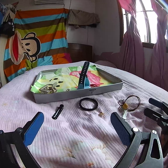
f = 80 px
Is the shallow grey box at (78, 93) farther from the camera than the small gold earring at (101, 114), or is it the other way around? The shallow grey box is the farther one.
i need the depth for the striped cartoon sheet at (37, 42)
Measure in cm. Its depth is about 122.1cm.
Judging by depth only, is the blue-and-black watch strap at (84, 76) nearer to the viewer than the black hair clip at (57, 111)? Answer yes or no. No
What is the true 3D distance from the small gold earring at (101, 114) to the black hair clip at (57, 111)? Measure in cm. roughly 11.7cm
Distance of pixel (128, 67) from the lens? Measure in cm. Its depth is about 103.0cm.
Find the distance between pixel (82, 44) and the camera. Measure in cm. The depth is 175.4cm.
